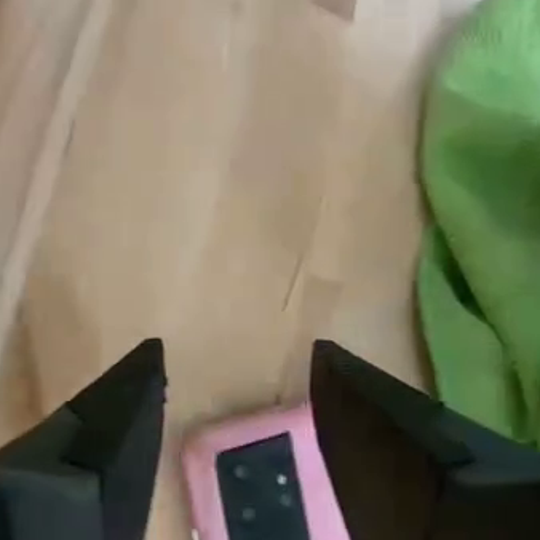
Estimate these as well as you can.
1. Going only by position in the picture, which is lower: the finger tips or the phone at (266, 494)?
The phone at (266, 494).
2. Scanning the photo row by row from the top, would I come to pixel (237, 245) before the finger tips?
Yes.
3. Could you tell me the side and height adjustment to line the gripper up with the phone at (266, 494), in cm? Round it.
1 cm right / 6 cm down.
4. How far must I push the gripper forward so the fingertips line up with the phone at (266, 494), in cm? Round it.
About 3 cm.
